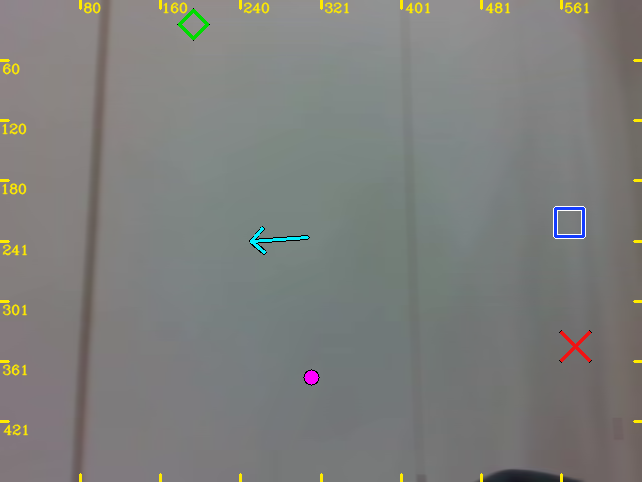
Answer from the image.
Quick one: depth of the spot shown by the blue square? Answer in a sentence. From the lens, the spot shown by the blue square is about 1104 mm away.
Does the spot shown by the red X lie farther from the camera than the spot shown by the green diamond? Yes.
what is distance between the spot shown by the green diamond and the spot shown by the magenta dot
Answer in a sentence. Taking depth into account, the spot shown by the green diamond and the spot shown by the magenta dot are 290 mm apart.
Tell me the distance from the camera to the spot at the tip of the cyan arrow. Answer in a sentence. The spot at the tip of the cyan arrow appears at a camera distance of 470 mm.
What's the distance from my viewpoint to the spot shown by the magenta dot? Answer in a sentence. The spot shown by the magenta dot lies at roughly 508 mm from the camera.
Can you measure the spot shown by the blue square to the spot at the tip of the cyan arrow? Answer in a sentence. Measured in 3D, the distance from the spot shown by the blue square to the spot at the tip of the cyan arrow is 812 mm.
